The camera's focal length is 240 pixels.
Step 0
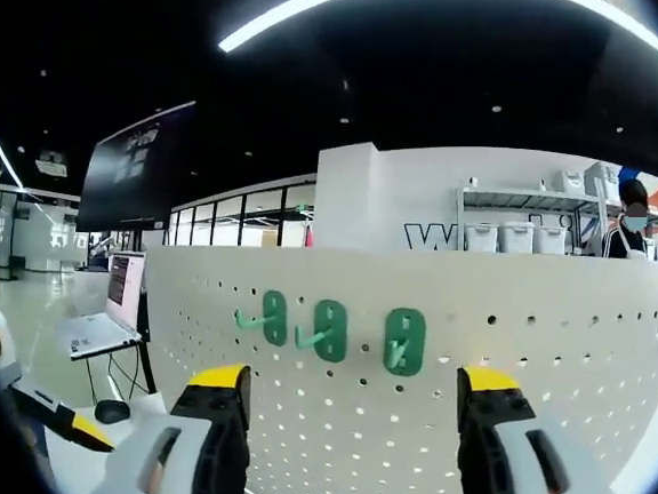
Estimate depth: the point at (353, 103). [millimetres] approximately 2257 millimeters
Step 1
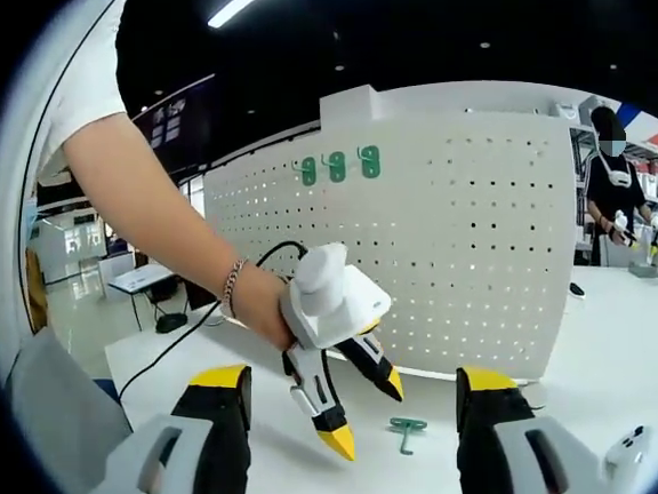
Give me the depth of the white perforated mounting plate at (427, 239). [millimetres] approximately 284 millimeters
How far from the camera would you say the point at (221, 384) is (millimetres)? approximately 80 millimeters
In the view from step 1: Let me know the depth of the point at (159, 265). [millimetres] approximately 817 millimeters
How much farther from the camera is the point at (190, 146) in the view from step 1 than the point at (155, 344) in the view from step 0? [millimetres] 315 millimeters
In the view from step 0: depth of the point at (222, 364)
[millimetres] approximately 220 millimeters
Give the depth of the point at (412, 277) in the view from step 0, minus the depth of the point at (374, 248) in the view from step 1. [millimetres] -190 millimeters
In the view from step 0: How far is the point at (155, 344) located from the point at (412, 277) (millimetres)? approximately 446 millimeters
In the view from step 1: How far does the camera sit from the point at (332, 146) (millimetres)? approximately 332 millimeters
